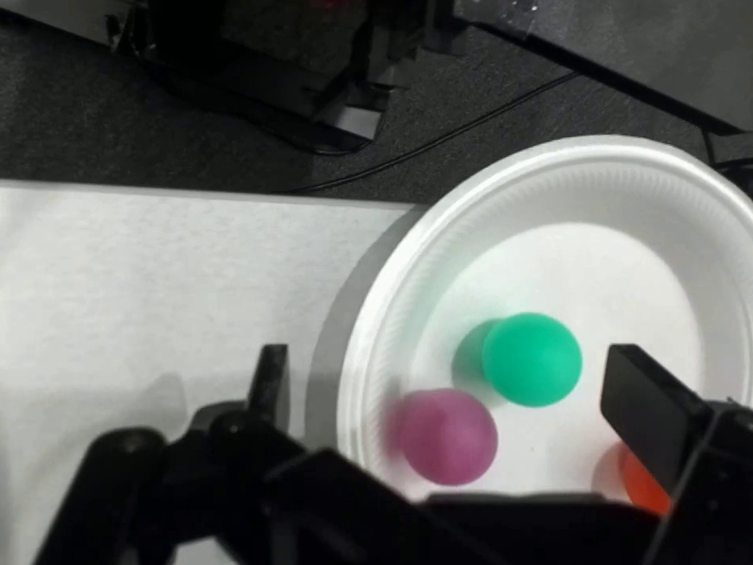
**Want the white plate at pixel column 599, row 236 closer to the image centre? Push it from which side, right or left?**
Right.

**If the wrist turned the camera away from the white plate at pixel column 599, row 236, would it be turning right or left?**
Left.

